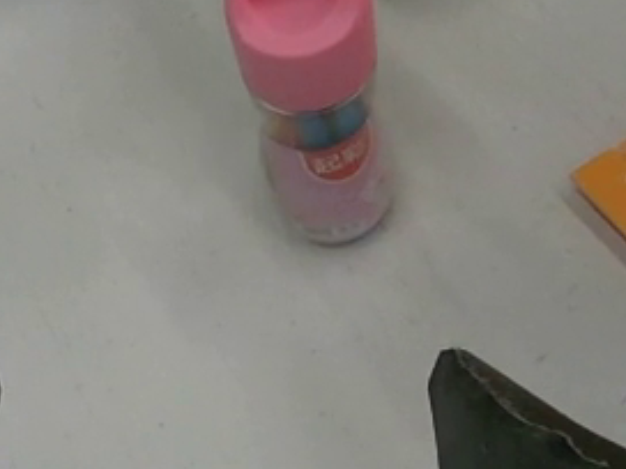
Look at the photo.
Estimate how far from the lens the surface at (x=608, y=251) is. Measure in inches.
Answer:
roughly 13.4 inches
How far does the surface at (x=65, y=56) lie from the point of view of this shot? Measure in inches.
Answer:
roughly 16.4 inches
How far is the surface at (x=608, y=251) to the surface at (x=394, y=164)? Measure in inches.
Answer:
roughly 3.5 inches
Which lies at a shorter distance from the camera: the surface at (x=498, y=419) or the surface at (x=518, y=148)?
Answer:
the surface at (x=498, y=419)
